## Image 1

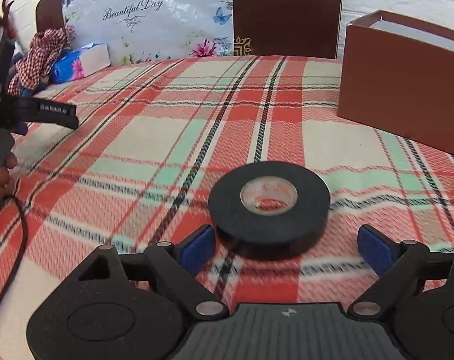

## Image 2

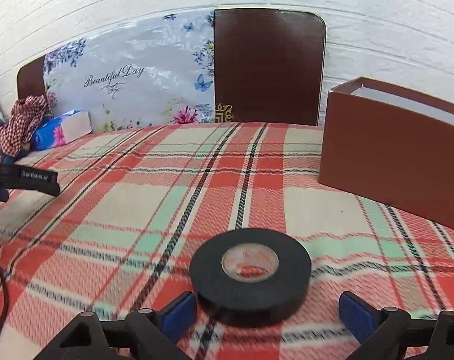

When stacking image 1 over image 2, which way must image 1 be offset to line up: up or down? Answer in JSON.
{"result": "down"}

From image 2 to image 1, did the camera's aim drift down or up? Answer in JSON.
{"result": "down"}

